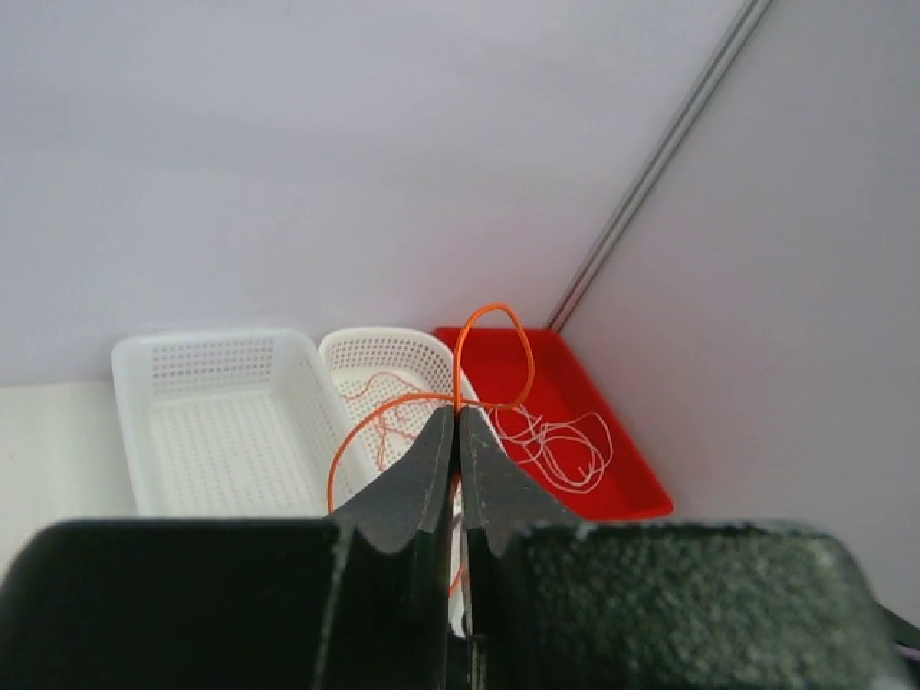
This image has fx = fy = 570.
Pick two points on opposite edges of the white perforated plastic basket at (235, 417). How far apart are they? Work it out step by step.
Real span ~ 27.3 cm
Edges: (121, 422), (348, 422)
Apparent span = 348 - 121 = 227 px
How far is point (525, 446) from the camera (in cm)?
100.1
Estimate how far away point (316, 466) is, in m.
0.803
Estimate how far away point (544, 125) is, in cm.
82.5
